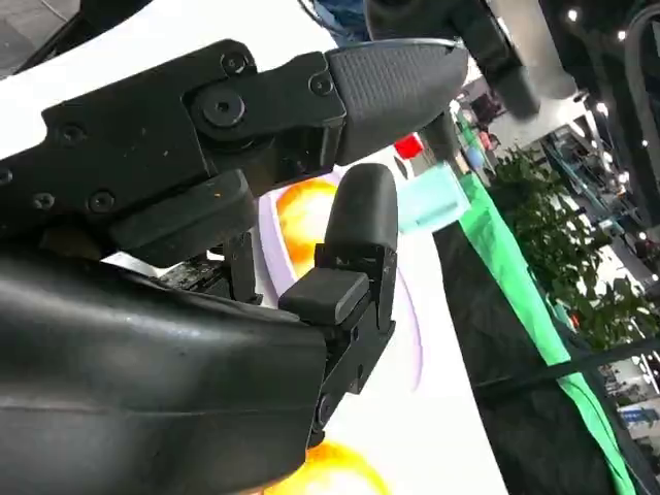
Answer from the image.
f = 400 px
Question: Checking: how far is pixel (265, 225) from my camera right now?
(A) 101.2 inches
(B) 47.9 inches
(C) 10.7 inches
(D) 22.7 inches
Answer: (C)

